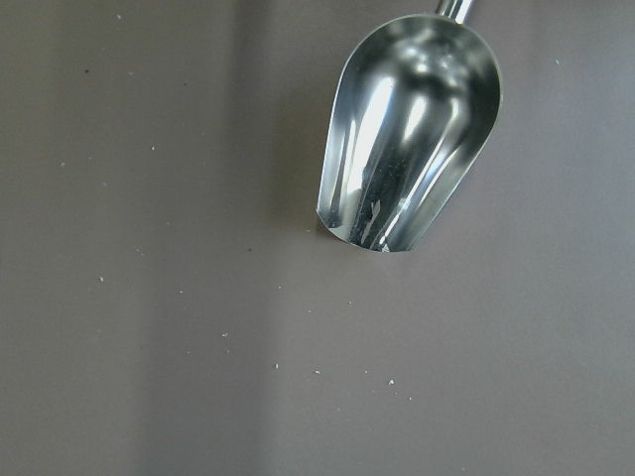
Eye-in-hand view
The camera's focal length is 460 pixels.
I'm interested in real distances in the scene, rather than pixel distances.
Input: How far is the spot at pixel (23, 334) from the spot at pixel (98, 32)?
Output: 8.6 in
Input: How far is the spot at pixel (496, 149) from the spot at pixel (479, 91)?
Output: 2.1 in
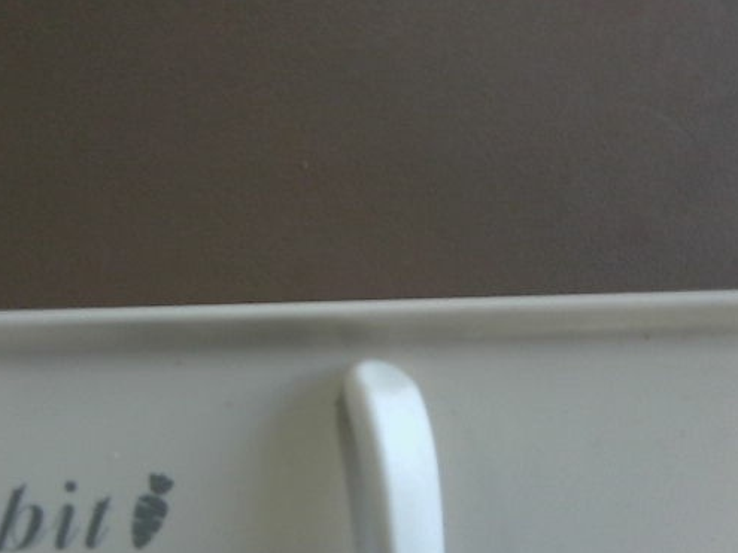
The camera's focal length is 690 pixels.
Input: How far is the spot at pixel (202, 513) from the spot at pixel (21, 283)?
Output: 2.5 in
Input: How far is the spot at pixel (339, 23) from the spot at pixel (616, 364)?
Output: 3.9 in
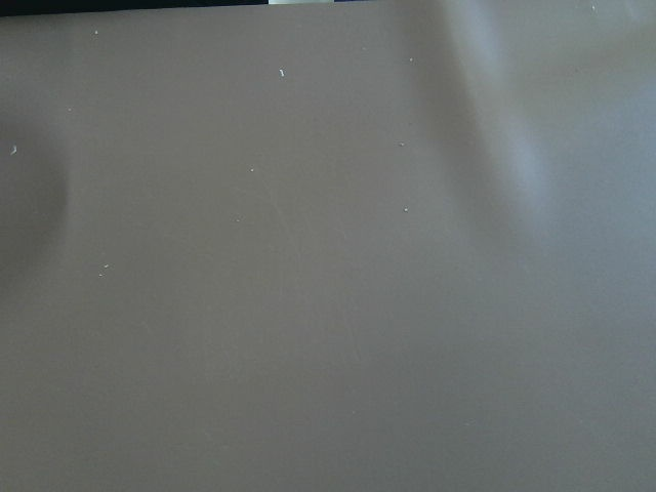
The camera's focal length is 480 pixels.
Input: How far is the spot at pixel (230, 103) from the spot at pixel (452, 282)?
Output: 8.9 in
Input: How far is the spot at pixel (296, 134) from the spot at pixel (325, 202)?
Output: 2.5 in
